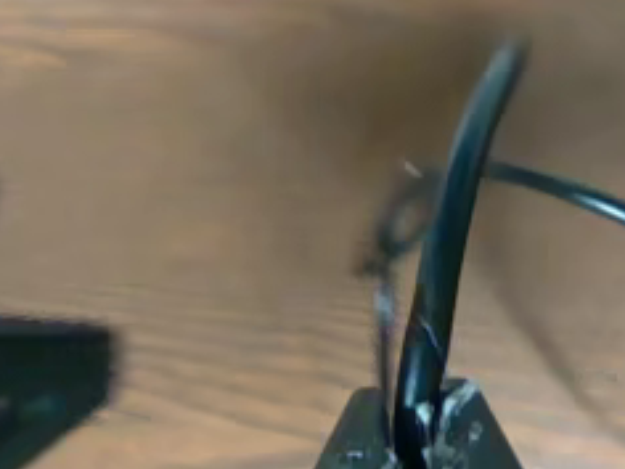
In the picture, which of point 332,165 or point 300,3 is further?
point 300,3

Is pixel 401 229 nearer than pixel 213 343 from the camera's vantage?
Yes

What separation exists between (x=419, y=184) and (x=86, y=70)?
0.717 ft

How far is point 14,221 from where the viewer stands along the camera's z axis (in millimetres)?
458

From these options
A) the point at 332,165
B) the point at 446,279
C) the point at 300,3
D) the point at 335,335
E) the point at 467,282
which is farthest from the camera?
the point at 300,3

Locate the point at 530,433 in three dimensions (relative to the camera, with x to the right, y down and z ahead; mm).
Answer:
(74, 66, 289)

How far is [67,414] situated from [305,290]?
0.672 ft

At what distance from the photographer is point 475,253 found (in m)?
0.32

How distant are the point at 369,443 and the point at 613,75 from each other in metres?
0.26

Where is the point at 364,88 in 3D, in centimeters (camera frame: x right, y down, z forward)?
(2.3, -6.3, 36.8)

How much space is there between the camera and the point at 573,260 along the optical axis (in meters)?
0.30

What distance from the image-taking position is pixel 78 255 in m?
0.42

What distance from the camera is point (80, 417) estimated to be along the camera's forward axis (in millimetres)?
154

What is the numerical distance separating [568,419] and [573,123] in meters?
0.11

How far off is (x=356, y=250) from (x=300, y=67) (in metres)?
0.10

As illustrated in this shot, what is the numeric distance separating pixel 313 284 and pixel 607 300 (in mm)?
118

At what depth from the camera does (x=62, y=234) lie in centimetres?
43.7

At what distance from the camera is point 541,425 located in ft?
0.94

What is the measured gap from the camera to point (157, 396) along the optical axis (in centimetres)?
37.6

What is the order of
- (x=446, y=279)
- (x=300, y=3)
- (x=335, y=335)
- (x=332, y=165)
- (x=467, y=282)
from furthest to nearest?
(x=300, y=3) > (x=332, y=165) > (x=335, y=335) > (x=467, y=282) > (x=446, y=279)

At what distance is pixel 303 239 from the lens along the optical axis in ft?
1.19

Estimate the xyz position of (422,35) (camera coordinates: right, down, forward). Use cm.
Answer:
(4.8, -8.5, 36.1)

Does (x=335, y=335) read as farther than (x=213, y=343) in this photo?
No
